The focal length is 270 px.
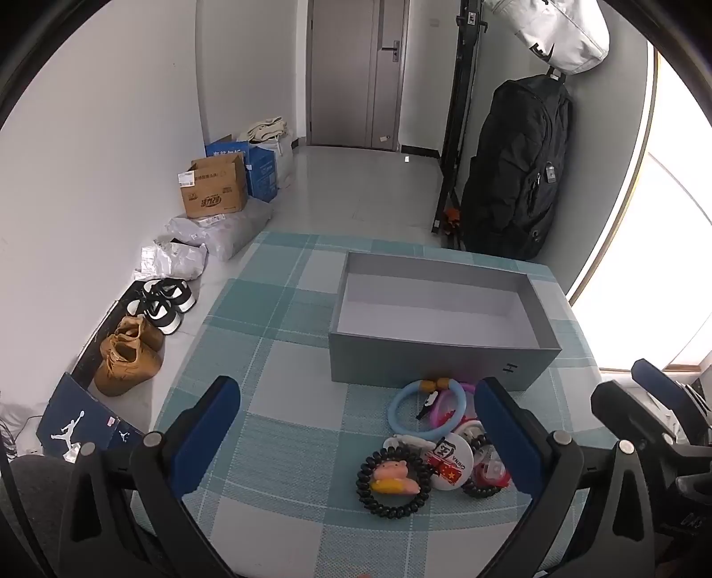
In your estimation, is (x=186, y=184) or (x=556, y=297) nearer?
(x=556, y=297)

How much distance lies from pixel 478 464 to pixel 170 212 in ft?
4.062

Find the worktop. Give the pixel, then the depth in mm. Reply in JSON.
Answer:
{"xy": [276, 422], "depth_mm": 180}

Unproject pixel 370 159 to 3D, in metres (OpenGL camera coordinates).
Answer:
(0.119, 1.125, -1.936)

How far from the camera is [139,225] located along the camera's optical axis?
0.748m

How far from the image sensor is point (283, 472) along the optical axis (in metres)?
0.153

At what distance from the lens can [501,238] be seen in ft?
1.629

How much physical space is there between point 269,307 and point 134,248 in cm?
90.2

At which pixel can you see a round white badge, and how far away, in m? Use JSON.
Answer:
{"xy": [450, 460], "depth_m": 0.139}

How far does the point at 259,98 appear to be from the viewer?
135.1 centimetres

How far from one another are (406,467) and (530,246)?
509 mm

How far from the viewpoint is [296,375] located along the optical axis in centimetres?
20.9

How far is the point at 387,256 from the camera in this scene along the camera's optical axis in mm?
245

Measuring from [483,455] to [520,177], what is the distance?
0.472 metres

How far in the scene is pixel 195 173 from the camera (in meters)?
0.846

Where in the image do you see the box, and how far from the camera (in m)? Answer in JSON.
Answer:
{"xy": [438, 306], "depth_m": 0.265}

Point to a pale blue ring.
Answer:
(426, 407)

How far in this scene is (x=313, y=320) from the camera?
0.825 feet

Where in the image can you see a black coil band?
(394, 479)

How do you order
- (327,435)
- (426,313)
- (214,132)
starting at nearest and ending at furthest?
(327,435) → (426,313) → (214,132)

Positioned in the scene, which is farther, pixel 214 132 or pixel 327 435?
pixel 214 132

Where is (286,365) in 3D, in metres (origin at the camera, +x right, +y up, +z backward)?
(-0.056, -0.051, -0.215)
